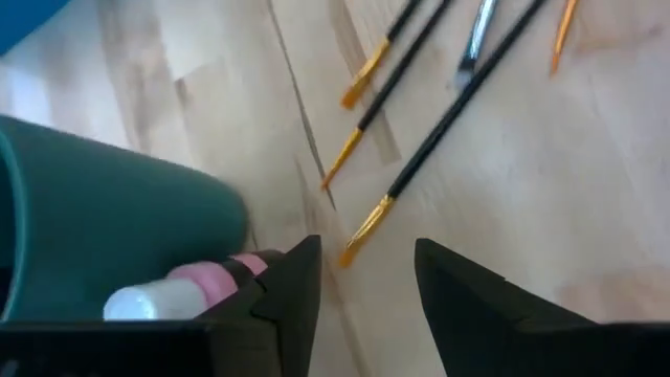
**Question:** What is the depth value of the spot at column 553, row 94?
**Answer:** about 156mm

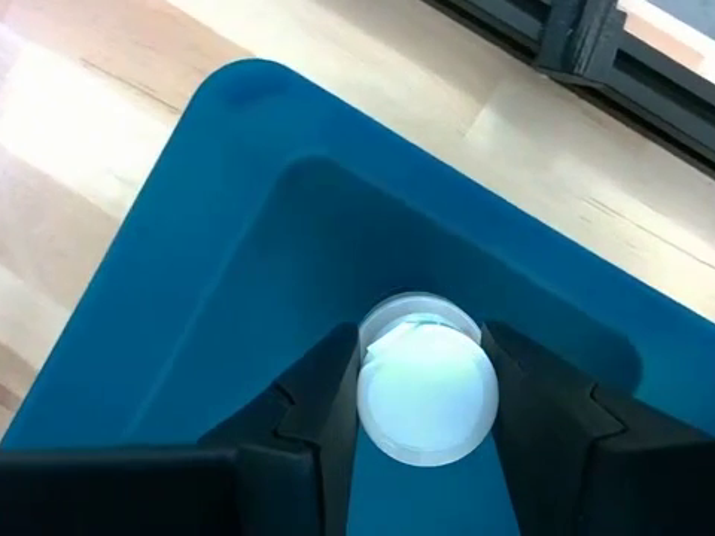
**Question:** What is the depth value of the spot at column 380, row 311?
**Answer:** about 107mm

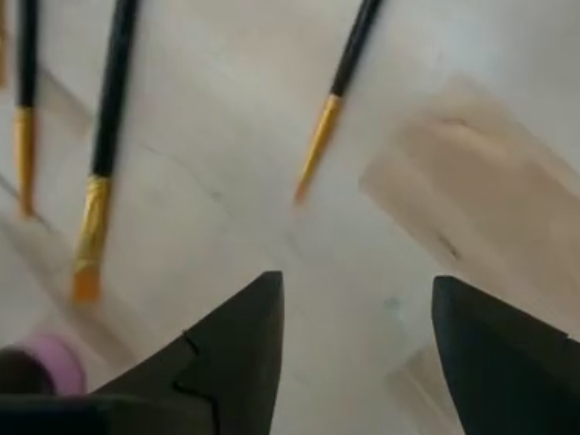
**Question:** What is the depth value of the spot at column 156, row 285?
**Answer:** about 174mm

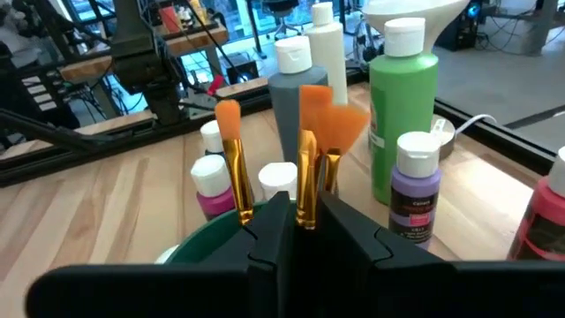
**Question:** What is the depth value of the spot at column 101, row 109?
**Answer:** about 1477mm

